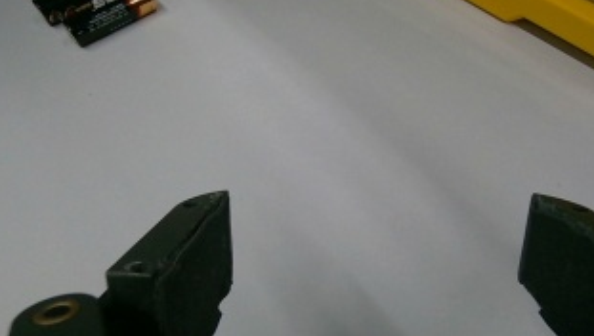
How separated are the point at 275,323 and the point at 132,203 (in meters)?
0.081

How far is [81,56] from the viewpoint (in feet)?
0.792

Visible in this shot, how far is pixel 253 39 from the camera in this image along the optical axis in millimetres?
238

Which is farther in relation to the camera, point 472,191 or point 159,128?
point 159,128

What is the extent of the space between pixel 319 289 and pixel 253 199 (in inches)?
1.90

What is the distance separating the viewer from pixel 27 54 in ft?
0.806

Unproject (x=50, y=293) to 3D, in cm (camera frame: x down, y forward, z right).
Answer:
(4.6, 16.0, -9.1)

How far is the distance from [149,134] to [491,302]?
164mm

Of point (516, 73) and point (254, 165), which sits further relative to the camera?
point (516, 73)

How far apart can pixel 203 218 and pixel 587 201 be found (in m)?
0.158

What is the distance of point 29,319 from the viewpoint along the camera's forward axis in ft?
0.210

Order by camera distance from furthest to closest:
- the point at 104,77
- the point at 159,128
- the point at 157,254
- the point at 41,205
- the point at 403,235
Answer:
the point at 104,77 → the point at 159,128 → the point at 41,205 → the point at 403,235 → the point at 157,254

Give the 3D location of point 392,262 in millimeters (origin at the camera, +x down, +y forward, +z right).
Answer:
(36, 153, 36)

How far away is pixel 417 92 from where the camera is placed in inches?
8.02

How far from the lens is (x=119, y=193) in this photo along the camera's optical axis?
0.184 m

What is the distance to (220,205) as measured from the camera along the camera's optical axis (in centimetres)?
9.1

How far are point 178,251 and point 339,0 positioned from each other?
22.1 cm

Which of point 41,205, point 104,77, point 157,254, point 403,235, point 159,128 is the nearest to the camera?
point 157,254

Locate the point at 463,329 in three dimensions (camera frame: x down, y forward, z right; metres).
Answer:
(0.056, 0.136, 0.057)

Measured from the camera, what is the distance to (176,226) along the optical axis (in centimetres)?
8.0

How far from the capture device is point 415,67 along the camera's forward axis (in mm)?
214

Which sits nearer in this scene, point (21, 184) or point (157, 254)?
point (157, 254)

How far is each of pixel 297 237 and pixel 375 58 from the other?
0.112m
